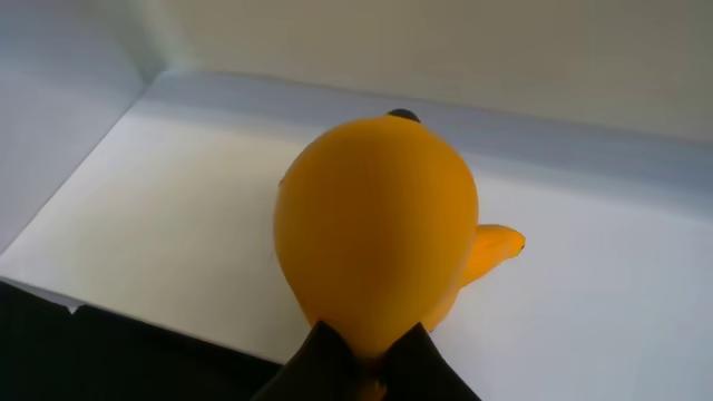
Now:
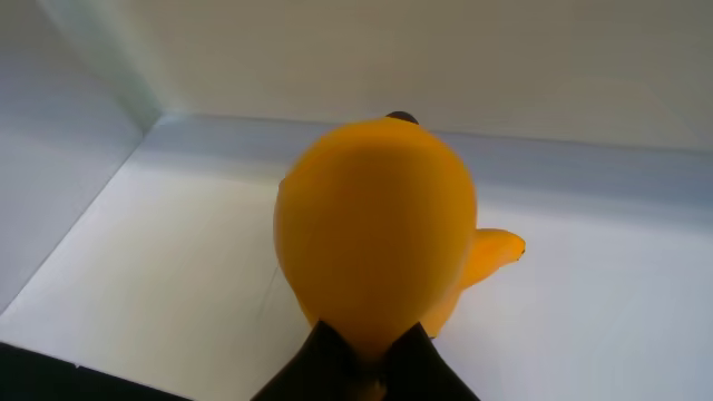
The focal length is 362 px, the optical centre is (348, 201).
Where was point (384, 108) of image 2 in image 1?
[392, 77]
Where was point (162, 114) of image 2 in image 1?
[164, 66]
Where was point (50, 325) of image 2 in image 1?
[53, 264]
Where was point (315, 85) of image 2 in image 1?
[326, 48]
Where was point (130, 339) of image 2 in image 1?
[135, 280]
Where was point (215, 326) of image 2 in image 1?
[219, 273]
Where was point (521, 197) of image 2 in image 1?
[516, 172]
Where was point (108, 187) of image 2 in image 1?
[109, 135]
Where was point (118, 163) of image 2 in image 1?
[120, 112]
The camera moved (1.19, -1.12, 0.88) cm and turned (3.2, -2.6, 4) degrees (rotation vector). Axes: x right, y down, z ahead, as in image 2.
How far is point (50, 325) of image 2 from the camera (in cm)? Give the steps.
Same point in image 1: (53, 264)
Lens distortion: small
With the camera's turn undone = (53, 264) rotated by (-3.2, 2.6, -4) degrees = (82, 302)
Shift in x = 82 - 50 = 32 px
Pixels from centre = 82 - 348 = -266 px
Depth = (focal length · move right - pixels from centre · move ahead) / shift = (362 · 1.19 - (-266) · 0.88) / 32 = (430.78 - (-234.08)) / 32 = 664.86 / 32 = 20.8 cm
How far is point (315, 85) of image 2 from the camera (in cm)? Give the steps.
Same point in image 1: (326, 48)
Lens distortion: small
With the camera's turn undone = (326, 48) rotated by (-3.2, 2.6, -4) degrees = (333, 73)
Shift in x = 333 - 315 = 18 px
Pixels from centre = 333 - 348 = -15 px
Depth = (focal length · move right - pixels from centre · move ahead) / shift = (362 · 1.19 - (-15) · 0.88) / 18 = (430.78 - (-13.2)) / 18 = 443.98 / 18 = 24.7 cm
